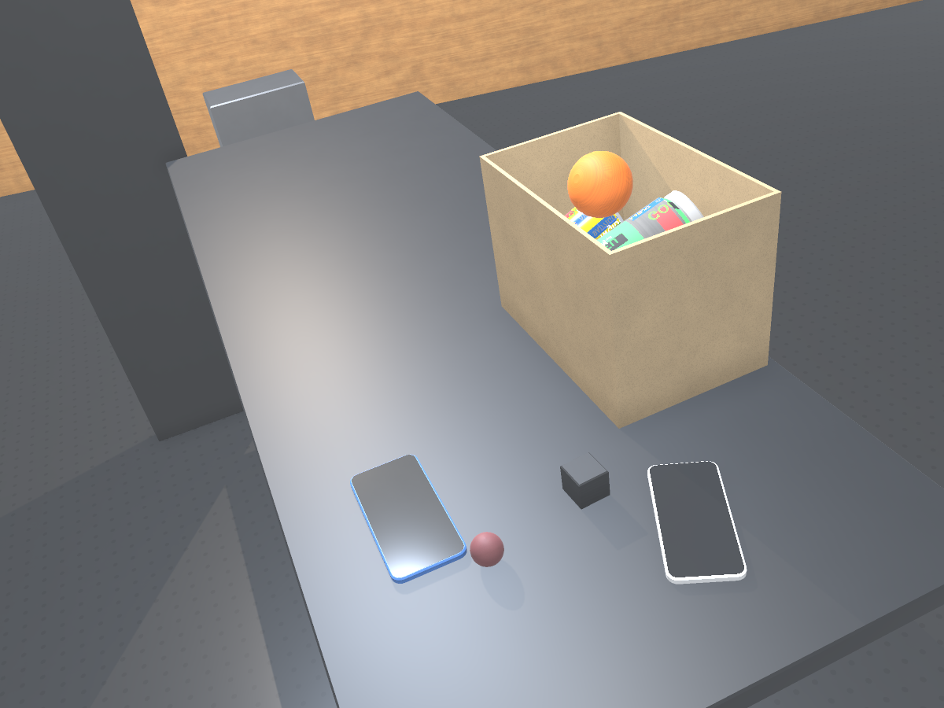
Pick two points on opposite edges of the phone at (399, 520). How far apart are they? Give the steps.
Real size: about 7.7 cm
Opposite edges: (372, 532), (441, 502)
Size in pixels = sqrt((441 - 372)^2 + (532 - 502)^2) = 75 px
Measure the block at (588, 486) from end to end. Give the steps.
Real size: about 4.5 cm
Opposite edges: (575, 459), (596, 501)
Size in pixels = sqrt((596 - 575)^2 + (501 - 459)^2) = 47 px
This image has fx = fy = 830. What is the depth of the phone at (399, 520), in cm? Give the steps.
Depth = focal length * real size / size in pixels = 830 * 7.7 / 75 = 85.2 cm
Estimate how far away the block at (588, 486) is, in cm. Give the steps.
Depth = focal length * real size / size in pixels = 830 * 4.5 / 47 = 79.5 cm
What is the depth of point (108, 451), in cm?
216.2
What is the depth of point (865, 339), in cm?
208.3
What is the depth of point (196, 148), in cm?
381.5
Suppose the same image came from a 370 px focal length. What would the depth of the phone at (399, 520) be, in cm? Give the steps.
Depth = focal length * real size / size in pixels = 370 * 7.7 / 75 = 38.0 cm
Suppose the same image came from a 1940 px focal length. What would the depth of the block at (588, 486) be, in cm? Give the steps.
Depth = focal length * real size / size in pixels = 1940 * 4.5 / 47 = 185.7 cm
